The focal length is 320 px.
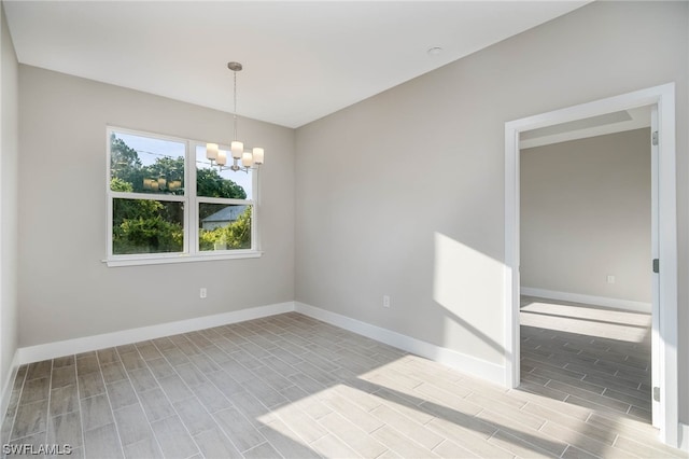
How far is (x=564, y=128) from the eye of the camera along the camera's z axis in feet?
17.5

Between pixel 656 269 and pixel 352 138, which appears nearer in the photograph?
pixel 656 269

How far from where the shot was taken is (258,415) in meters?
2.39

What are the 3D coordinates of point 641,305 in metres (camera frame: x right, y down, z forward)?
(4.88, 1.25, 5.33)

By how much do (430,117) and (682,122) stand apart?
192 centimetres

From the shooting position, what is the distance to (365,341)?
3963 mm

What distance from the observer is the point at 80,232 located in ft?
11.6

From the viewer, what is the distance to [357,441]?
6.88 ft

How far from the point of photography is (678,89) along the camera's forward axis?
2.06 m

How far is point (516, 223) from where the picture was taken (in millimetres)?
2814

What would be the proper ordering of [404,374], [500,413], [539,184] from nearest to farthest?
[500,413]
[404,374]
[539,184]

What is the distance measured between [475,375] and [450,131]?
2361 mm

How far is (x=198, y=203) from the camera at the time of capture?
14.4 feet

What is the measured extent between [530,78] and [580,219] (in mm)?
4471

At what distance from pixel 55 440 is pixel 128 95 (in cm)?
348

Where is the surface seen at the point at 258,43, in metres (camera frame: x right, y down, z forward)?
(-0.76, -1.65, 2.88)

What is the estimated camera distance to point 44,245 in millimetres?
3340

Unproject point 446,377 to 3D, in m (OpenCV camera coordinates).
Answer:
(0.94, 1.37, 2.99)

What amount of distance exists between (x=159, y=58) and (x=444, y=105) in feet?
9.32

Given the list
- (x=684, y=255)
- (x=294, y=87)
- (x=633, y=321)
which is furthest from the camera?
(x=633, y=321)

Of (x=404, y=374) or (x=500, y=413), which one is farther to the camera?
(x=404, y=374)

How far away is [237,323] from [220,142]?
2579 millimetres

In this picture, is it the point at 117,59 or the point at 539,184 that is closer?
the point at 117,59
